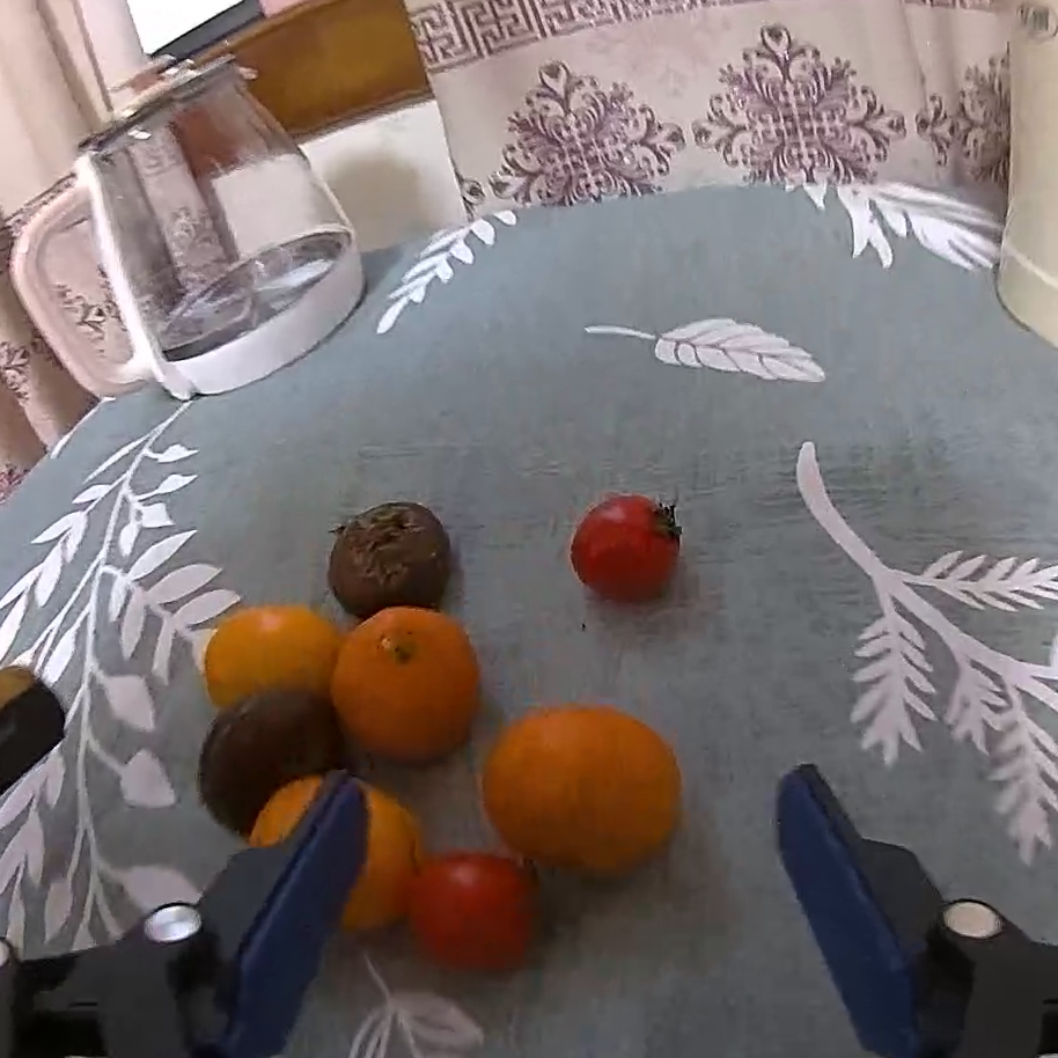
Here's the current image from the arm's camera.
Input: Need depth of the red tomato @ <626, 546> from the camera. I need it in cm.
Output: 18.8 centimetres
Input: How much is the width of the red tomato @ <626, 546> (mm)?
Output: 29 millimetres
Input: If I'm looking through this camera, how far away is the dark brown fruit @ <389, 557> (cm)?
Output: 21.0 centimetres
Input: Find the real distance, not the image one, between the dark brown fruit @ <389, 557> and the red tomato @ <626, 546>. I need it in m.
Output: 0.073 metres
